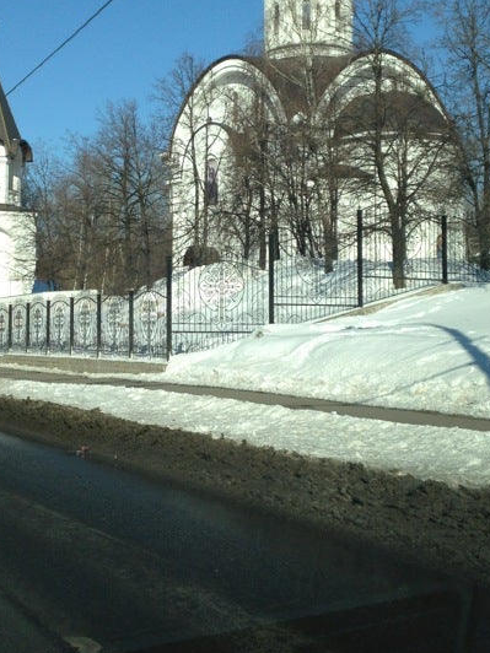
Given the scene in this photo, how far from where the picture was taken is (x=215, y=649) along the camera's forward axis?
5.30 m

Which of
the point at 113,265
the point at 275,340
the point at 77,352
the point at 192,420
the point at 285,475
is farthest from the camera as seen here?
the point at 113,265

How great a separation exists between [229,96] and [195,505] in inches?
1441

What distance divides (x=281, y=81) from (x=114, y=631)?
34360 mm

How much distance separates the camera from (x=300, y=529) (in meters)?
8.38

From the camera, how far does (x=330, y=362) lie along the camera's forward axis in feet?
60.9

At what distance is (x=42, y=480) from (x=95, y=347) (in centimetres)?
1938

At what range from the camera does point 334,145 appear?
3333 centimetres

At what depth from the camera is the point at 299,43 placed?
38.6 meters

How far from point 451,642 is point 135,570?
2359 millimetres

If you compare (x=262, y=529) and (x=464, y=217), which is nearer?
(x=262, y=529)

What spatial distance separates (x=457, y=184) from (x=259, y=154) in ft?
24.2

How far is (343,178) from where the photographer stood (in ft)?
112

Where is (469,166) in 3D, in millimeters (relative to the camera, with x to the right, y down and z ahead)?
(7042, -5029, 33153)

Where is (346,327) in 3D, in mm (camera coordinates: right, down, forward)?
(2090, 3, 21890)

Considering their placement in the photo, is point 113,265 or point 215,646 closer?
point 215,646

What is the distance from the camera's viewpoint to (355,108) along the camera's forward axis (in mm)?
33081

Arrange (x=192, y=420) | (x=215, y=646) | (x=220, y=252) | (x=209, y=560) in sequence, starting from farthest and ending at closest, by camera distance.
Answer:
1. (x=220, y=252)
2. (x=192, y=420)
3. (x=209, y=560)
4. (x=215, y=646)

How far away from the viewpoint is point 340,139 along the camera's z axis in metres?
33.2

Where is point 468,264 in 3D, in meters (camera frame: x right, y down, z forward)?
(6.32, -1.77, 30.18)

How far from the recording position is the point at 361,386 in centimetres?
1706

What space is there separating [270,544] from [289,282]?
19994 mm

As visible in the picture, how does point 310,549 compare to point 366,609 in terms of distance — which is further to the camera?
point 310,549
